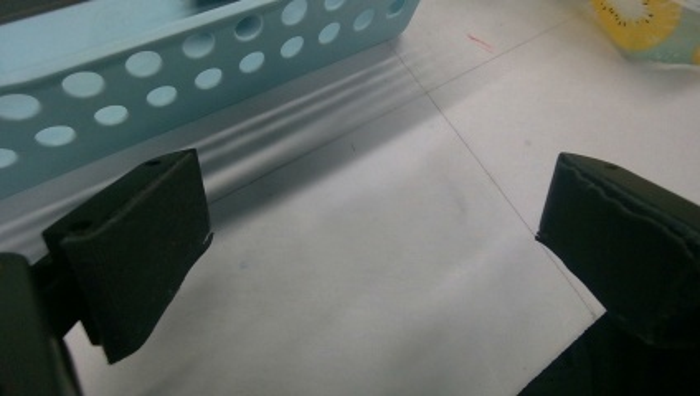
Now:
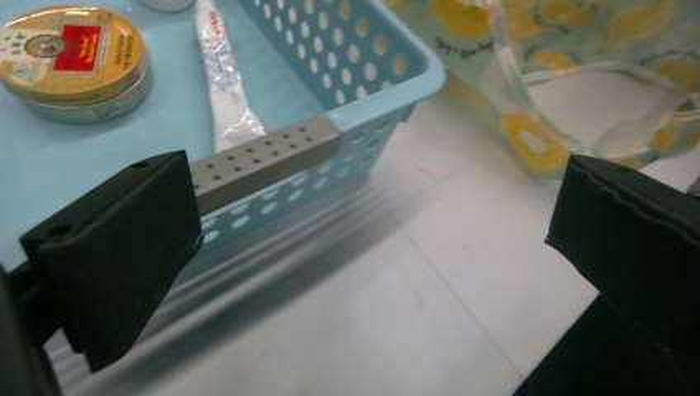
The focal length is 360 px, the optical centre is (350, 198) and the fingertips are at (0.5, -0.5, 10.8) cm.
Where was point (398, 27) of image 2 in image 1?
out of view
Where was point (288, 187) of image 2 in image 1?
[276, 23]
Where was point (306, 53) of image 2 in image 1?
out of view
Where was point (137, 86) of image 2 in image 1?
out of view
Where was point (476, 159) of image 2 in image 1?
[550, 28]
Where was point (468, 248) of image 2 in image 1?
[531, 144]
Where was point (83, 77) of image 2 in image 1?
out of view
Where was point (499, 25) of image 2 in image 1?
out of view
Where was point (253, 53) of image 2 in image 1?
out of view
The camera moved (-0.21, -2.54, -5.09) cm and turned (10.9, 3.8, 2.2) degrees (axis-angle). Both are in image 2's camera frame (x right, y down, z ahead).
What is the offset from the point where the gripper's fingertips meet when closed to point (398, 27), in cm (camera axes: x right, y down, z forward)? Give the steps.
In image 1: out of view, so can't triangulate
Estimated depth ~ 16.2 cm
Right of the camera = (x - centre x) * depth / focal length = (398 - 350) * 16.2 / 360 = 2.2 cm
Down from the camera = (y - centre y) * depth / focal length = (27 - 198) * 16.2 / 360 = -7.7 cm
Offset = (right, down, depth) - fingertips = (2.2, -7.7, 16.2) - (0.5, -0.5, 10.8) = (1.7, -7.2, 5.4) cm
Is that point where the fingertips would close? no
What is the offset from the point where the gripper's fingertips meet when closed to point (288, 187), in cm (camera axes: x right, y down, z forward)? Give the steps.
In image 1: (276, 23)
Lens distortion: small
Corrected for the turn = (276, 23) rotated by (-10.9, -3.8, -2.2) degrees = (252, 103)
Shift in y = 103 - 187 = -84 px
Pixels from centre = 103 - 198 = -95 px
Depth = (focal length * move down - pixels from centre * move ahead) / shift = (360 * (-2.54) - (-95) * (-5.09)) / (-84) = (-914.4 - 483.55) / (-84) = -1397.95 / (-84) = 16.6 cm
Right of the camera = (x - centre x) * depth / focal length = (288 - 350) * 16.6 / 360 = -2.9 cm
Down from the camera = (y - centre y) * depth / focal length = (187 - 198) * 16.6 / 360 = -0.5 cm
Offset = (right, down, depth) - fingertips = (-2.9, -0.5, 16.6) - (0.5, -0.5, 10.8) = (-3.4, 0.0, 5.8) cm
Is that point where the fingertips would close? no
